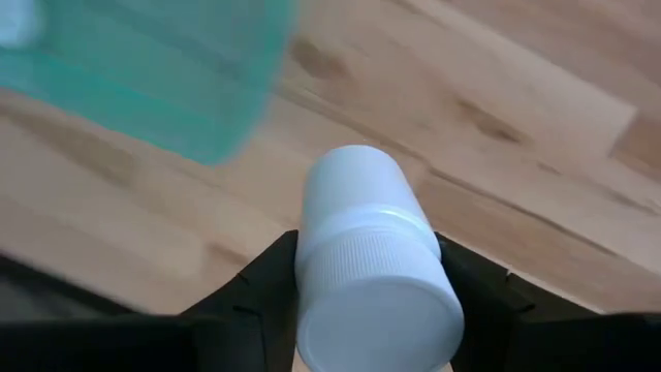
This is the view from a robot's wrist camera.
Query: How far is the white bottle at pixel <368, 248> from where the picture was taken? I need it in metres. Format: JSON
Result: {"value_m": 0.072}
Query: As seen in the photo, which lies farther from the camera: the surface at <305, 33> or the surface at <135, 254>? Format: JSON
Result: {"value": "surface at <135, 254>"}
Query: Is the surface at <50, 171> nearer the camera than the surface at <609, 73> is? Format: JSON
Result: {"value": false}
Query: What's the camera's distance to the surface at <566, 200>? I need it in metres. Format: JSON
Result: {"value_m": 0.238}
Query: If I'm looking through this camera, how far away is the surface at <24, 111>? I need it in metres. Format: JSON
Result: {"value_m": 0.240}
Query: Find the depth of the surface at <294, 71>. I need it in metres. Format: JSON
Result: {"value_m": 0.221}
